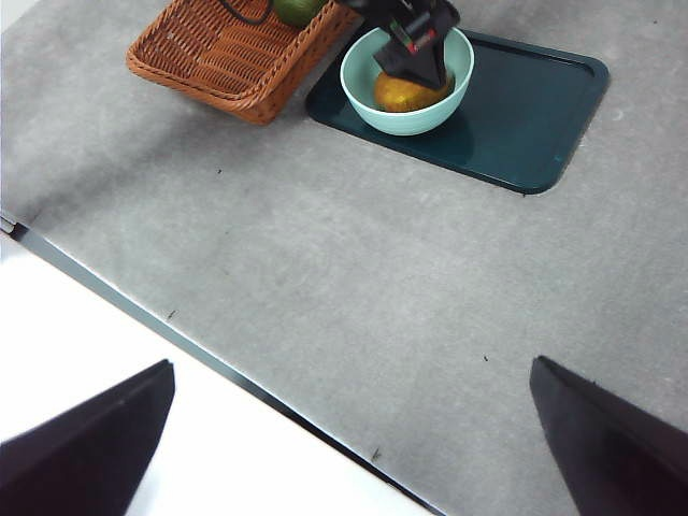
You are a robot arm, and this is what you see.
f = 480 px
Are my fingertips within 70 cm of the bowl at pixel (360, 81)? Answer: yes
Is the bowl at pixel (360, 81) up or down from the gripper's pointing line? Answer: up
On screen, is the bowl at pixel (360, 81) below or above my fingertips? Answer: above
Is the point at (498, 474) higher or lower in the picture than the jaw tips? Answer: lower
